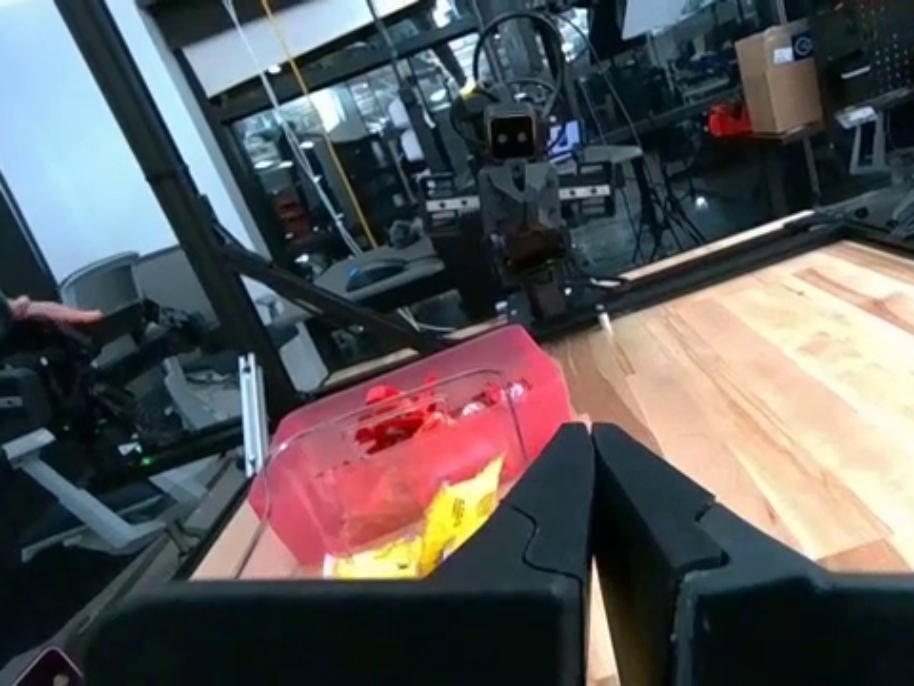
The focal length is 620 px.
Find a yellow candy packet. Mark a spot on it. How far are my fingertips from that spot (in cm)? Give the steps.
Where the fingertips would meet: pixel (597, 448), depth ≈ 10.9 cm
Yellow candy packet: pixel (463, 502), depth ≈ 36.7 cm
Forward = object depth - fingertip depth = 36.7 - 10.9 = 25.8 cm
Right of the fingertips ≈ -5.4 cm
Down from the fingertips ≈ 7.6 cm
Distance = √(forward² + right² + down²) = √(25.8² + (-5.4)² + 7.6²) = 27.4 cm
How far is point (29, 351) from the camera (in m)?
0.688
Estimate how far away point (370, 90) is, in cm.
346.5
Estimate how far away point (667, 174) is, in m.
3.652
